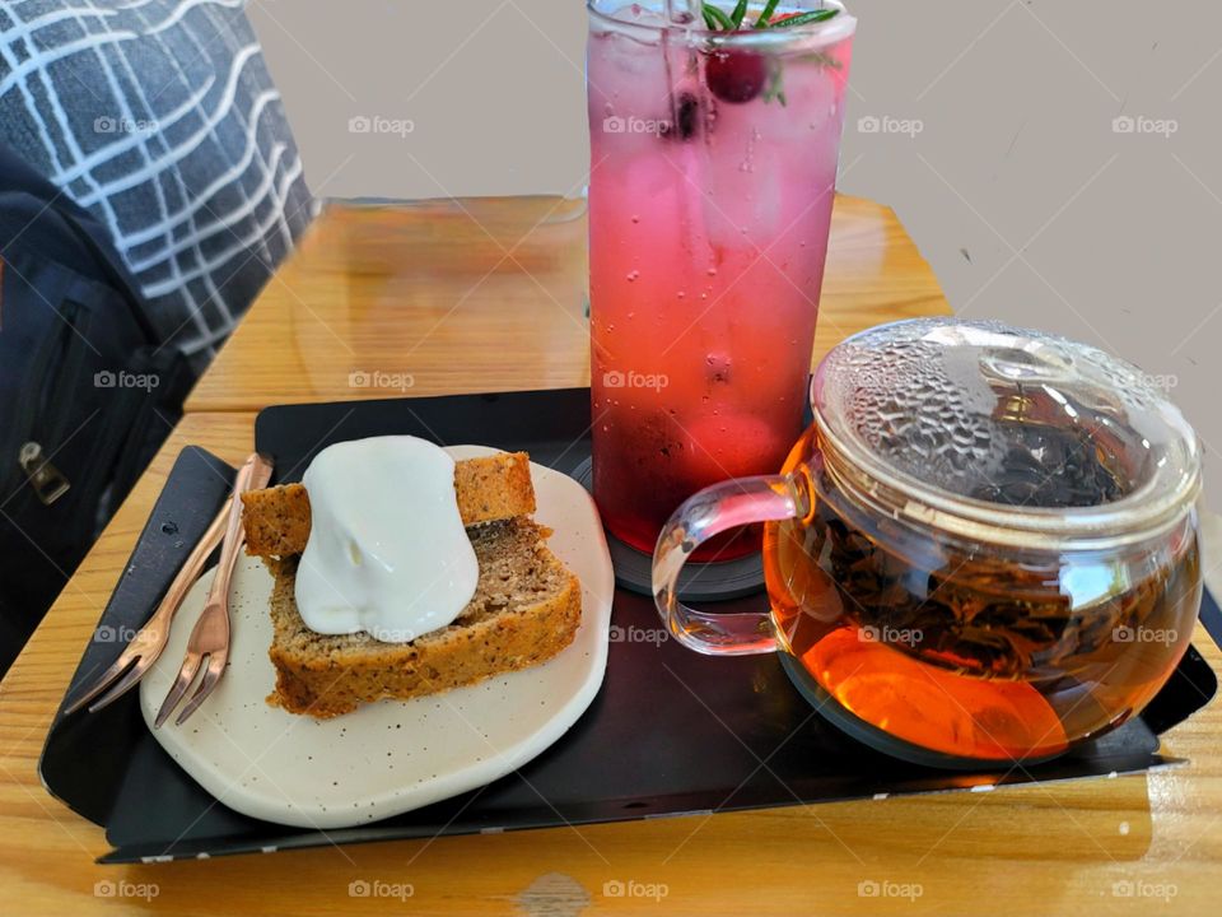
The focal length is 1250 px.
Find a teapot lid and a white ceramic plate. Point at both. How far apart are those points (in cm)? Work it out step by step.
Teapot lid: at (1006, 432), depth ~ 36.5 cm
White ceramic plate: at (385, 732), depth ~ 38.9 cm
Offset in the image plane ~ 20.7 cm
Depth offset = 38.9 - 36.5 = 2.4 cm
Distance = sqrt(offset in the image plane**2 + depth offset**2) = sqrt(20.7**2 + 2.4**2) = 20.8 cm
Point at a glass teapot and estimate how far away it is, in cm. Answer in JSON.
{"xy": [966, 544], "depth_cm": 33.8}
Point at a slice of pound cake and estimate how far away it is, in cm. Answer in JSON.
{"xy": [441, 656], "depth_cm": 39.6}
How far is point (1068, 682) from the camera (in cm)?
35.5
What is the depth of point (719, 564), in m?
0.456
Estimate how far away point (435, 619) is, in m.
0.398
